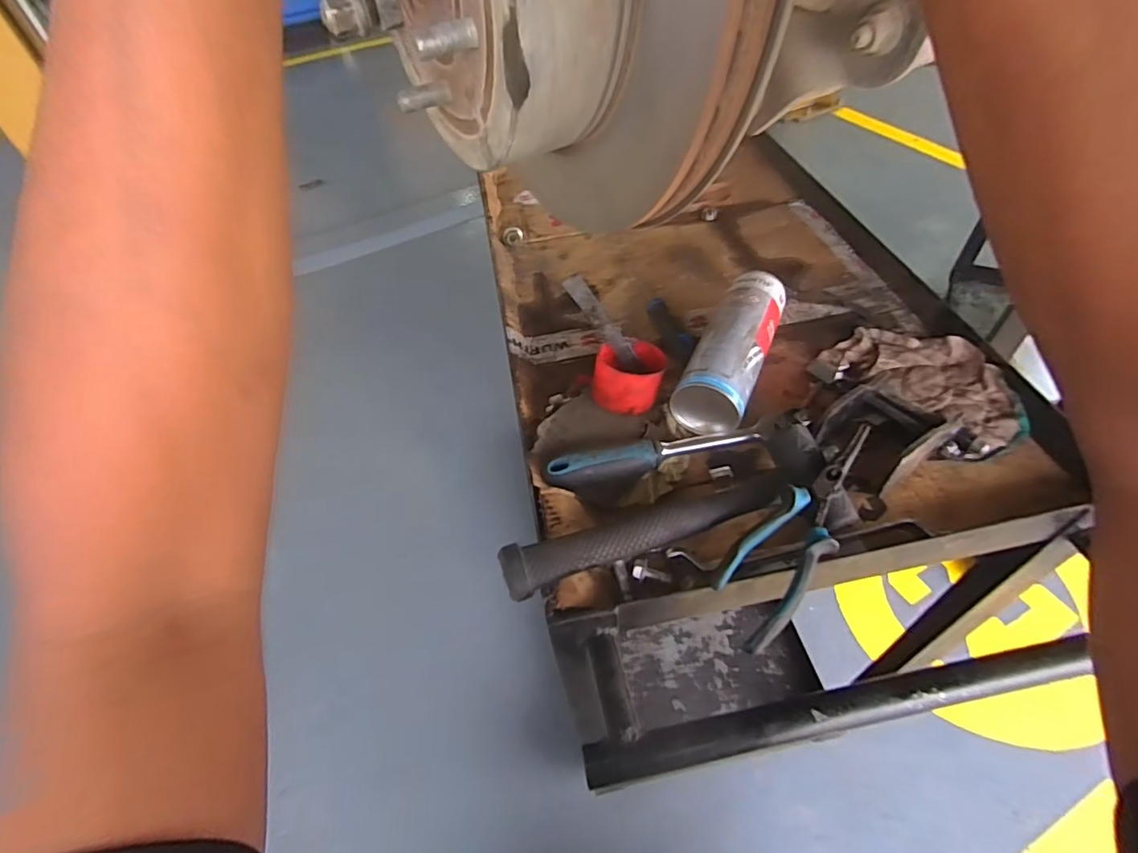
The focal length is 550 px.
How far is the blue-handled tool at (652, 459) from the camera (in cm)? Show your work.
Opposite edges: (545, 477), (759, 432)
Physical span parallel to the image plane ≈ 19.1 cm
Span in pixels = √((759 − 545)² + (477 − 432)²) = 219 px
Distance from the camera = focal length × physical span / span in pixels = 550 × 19.1 / 219 = 48.0 cm
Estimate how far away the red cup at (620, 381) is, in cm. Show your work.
Opposite edges: (634, 339), (634, 415)
Physical span parallel to the image plane ≈ 7.5 cm
Span in pixels = 415 − 339 = 76 px
Distance from the camera = focal length × physical span / span in pixels = 550 × 7.5 / 76 = 54.3 cm
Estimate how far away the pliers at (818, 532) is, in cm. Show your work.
Opposite edges: (869, 426), (746, 652)
Physical span parallel to the image plane ≈ 19.1 cm
Span in pixels = √((869 − 746)² + (652 − 426)²) = 257 px
Distance from the camera = focal length × physical span / span in pixels = 550 × 19.1 / 257 = 40.9 cm
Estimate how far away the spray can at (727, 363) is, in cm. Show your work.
Opposite edges: (762, 271), (697, 436)
Physical span parallel to the image plane ≈ 17.7 cm
Span in pixels = √((762 − 697)² + (436 − 271)²) = 177 px
Distance from the camera = focal length × physical span / span in pixels = 550 × 17.7 / 177 = 55.0 cm
